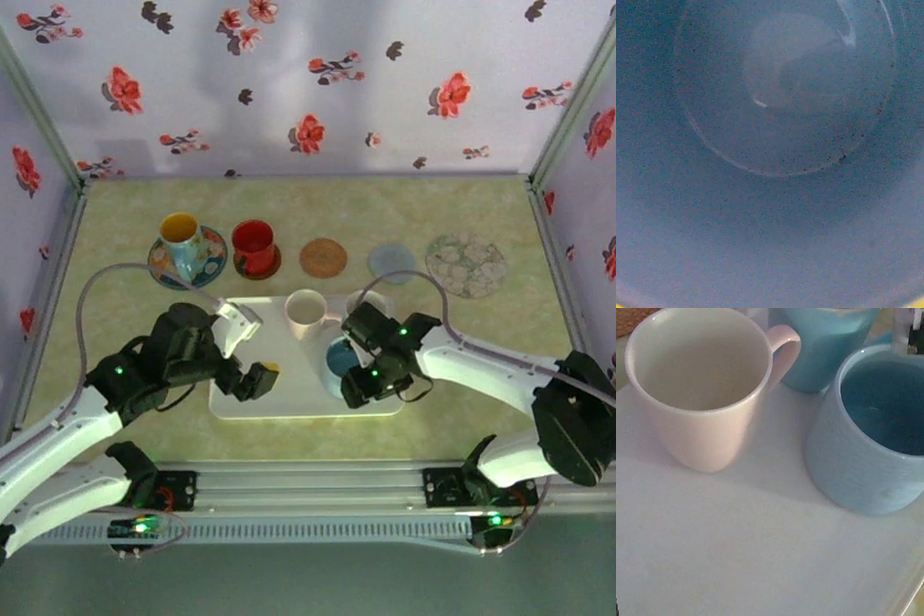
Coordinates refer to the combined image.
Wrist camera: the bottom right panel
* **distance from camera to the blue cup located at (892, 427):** 0.32 m
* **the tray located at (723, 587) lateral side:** left
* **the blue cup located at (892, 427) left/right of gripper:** right
